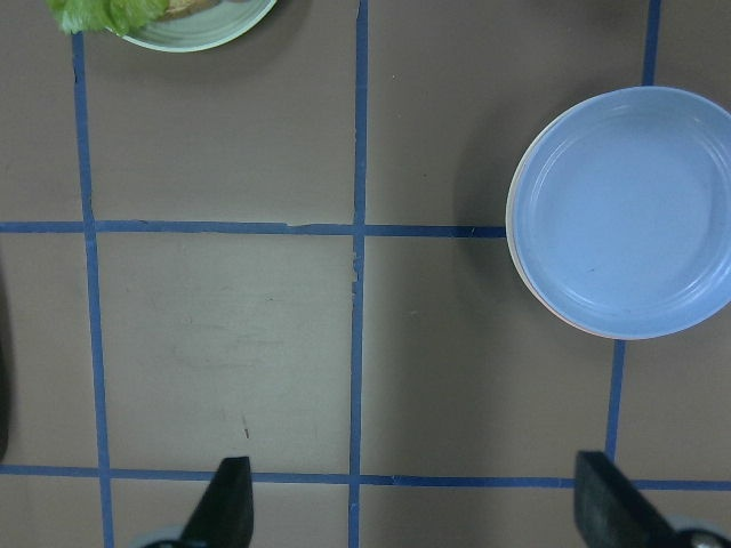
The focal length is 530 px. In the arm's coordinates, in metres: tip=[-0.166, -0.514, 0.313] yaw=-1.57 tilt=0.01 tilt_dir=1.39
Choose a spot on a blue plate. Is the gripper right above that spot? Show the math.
Blue plate: pixel (618, 223)
Where the gripper would land: (387, 299)
Gap right in the picture ~ 0.202 m
Gap up in the picture ~ 0.064 m
Picture right, in the arm's axes = (cos(yaw), sin(yaw)) = (cos(-1.57), sin(-1.57)) = (0.001, -1.000)
Picture up, in the arm's axes = (-sin(yaw), cos(yaw)) = (1.000, 0.001)
Move = gap right * picture right + gap up * picture up = 0.202 * (0.001, -1.000) + 0.064 * (1.000, 0.001) = (0.064, -0.202) m
New position = tip + move = (-0.166, -0.514) + (0.064, -0.202) = (-0.102, -0.716) m
Distance to move = sqrt(0.064**2 + (-0.202)**2) = 0.212 m
Lined up (within 0.02 m)? 0.212 >= 0.02, so no
